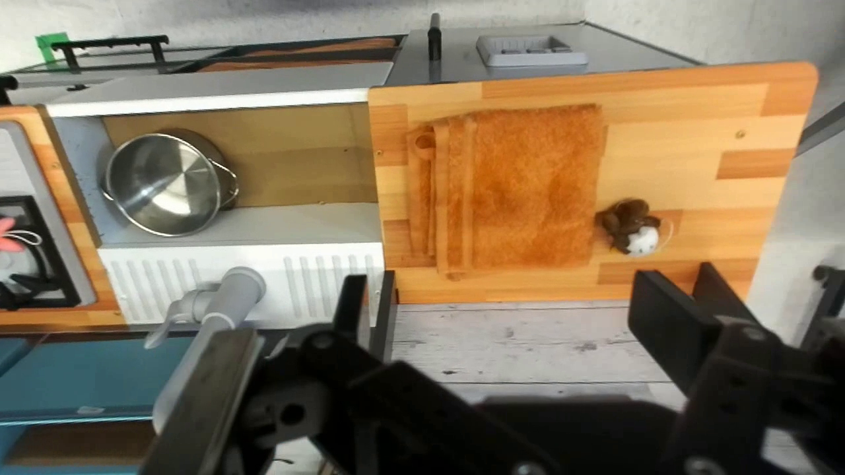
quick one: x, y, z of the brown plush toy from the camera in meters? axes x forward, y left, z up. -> (0.479, -0.202, 0.016)
